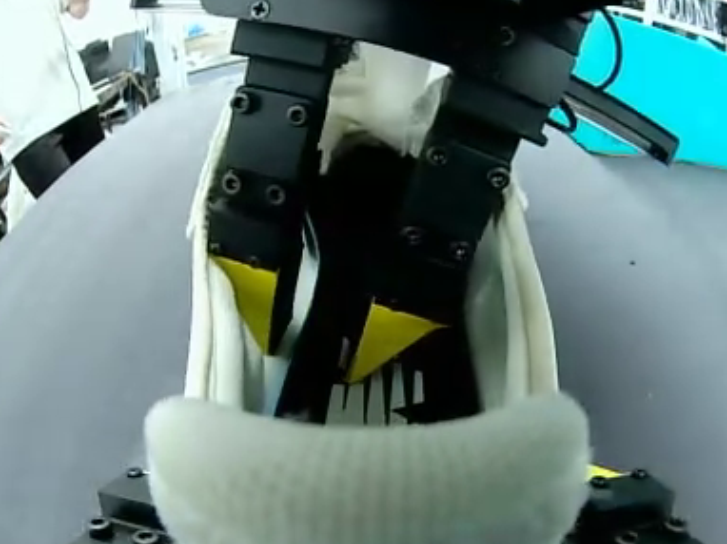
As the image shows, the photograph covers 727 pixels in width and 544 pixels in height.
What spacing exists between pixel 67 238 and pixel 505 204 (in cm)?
37.4

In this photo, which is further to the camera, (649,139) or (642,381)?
(642,381)

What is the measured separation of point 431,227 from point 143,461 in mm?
147

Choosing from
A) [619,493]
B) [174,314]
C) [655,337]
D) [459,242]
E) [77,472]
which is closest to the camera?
[619,493]

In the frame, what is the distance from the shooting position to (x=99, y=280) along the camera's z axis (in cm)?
23.9

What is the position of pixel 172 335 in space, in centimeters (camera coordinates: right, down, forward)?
(-10.1, 3.1, 19.2)

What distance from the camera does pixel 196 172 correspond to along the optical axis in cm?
35.6

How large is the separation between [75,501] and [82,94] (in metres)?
1.240

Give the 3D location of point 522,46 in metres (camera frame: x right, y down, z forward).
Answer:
(0.032, -0.047, 0.069)

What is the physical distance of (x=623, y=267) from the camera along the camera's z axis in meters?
0.201

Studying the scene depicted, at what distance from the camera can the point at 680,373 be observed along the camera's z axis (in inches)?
5.53

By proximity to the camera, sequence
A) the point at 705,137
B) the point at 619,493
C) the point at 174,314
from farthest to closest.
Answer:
the point at 705,137, the point at 174,314, the point at 619,493

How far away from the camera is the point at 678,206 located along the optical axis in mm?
254

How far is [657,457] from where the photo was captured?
11.4 centimetres

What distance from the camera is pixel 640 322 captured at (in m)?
0.168

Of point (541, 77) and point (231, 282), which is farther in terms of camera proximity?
point (231, 282)

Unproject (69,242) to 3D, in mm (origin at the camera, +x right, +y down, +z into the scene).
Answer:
(-269, -33, 293)

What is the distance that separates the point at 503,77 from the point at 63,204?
48.6cm

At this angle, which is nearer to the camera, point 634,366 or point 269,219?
point 269,219

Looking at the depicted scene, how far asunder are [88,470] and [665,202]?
41.9cm

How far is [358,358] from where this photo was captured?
116 millimetres

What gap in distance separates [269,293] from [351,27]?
0.070 m

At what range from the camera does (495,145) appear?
0.084 metres
